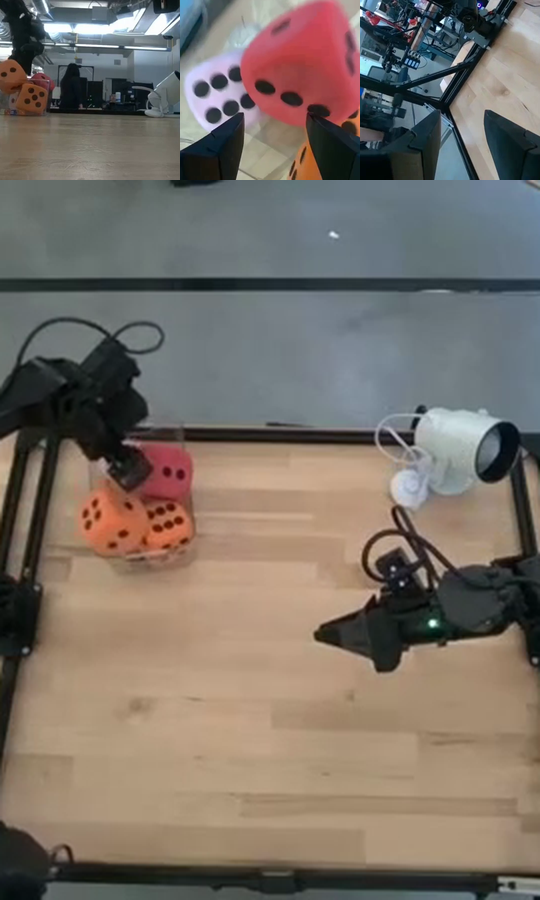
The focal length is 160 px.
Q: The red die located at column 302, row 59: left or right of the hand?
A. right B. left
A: A.
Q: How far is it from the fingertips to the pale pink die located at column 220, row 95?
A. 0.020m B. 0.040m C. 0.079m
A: C.
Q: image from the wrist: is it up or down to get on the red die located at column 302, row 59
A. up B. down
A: A.
